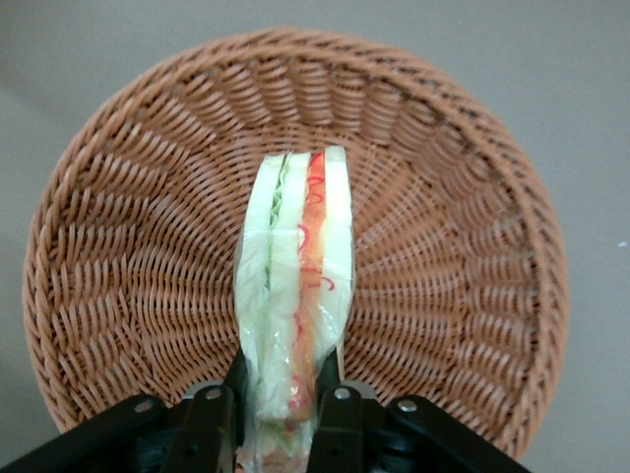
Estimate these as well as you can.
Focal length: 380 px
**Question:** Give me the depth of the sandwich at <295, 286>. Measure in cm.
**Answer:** about 14.8 cm

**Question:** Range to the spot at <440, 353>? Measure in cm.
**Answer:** about 24.4 cm

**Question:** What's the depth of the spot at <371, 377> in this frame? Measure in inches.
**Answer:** about 9.8 in

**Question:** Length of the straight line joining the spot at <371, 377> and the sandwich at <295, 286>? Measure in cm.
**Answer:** about 13.0 cm

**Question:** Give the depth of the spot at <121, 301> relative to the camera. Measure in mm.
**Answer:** about 249 mm

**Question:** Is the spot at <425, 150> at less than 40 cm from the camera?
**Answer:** yes

